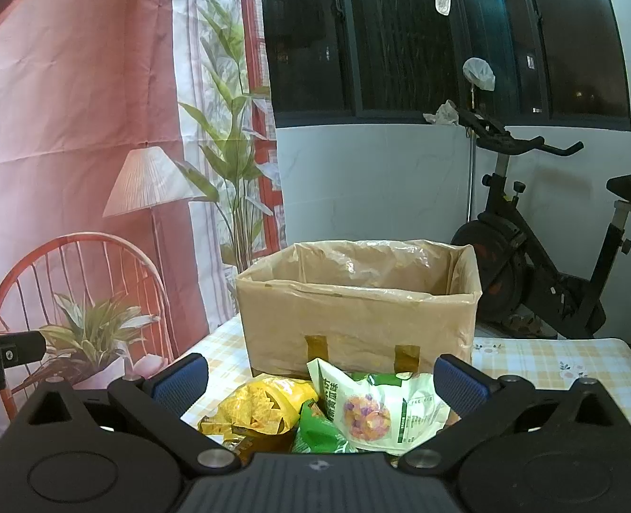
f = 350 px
distance from camera to point (x=557, y=124) (cm)? No need to be exact.
Answer:
Approximately 125 centimeters.
Work out which of point (x=399, y=434) and point (x=551, y=29) is closer to the camera.
Answer:
Point (x=399, y=434).
Please compute the straight-line distance between the exercise bike at (x=526, y=234) and point (x=617, y=346). Report lengths in cm. No need to be exact. If something is missing from the image, reply "can't see it".
Answer:
Approximately 83 centimeters.
Depth to the yellow chip bag, please. Report lengths in cm. No need to be exact. If something is missing from the image, reply "can't see it".
Answer:
Approximately 34 centimeters.
What distance separates the green foil packet at (x=318, y=427) from the camera (cm)? No need to be exact. If something is missing from the image, reply "can't see it".
Answer:
Approximately 32 centimeters.
